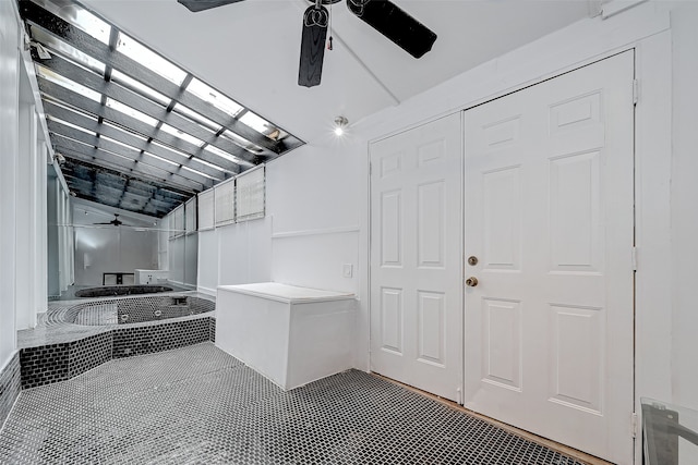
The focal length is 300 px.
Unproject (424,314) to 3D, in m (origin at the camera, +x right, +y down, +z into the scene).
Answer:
(0.59, 0.64, 2.36)

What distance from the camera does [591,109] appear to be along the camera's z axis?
165 centimetres

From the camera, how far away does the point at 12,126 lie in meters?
1.99

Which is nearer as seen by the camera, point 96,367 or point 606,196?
point 606,196

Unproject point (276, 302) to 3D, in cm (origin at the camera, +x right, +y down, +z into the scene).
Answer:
(-61, 59, 256)

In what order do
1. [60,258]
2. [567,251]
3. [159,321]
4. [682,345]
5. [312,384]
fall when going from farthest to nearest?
[60,258] → [159,321] → [312,384] → [567,251] → [682,345]

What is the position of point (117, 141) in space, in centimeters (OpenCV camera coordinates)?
(-324, -128, 424)

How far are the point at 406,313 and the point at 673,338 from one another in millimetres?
1505

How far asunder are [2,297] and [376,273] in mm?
2467

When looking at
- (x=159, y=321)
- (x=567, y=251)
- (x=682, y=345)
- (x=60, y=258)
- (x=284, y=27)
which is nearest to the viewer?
(x=682, y=345)

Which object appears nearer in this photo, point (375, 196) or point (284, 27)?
point (284, 27)

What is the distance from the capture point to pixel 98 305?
4406mm

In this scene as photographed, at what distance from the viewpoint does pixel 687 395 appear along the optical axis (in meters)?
1.35

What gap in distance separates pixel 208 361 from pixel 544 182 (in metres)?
3.17

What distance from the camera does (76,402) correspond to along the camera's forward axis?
205 centimetres

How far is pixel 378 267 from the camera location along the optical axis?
8.87 feet

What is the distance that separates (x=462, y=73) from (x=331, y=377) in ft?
8.60

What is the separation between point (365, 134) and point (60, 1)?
2.42 metres

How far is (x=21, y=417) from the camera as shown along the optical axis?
6.08 feet

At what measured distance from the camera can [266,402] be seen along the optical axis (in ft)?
7.02

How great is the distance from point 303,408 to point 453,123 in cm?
228

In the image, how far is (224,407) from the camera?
2027 millimetres
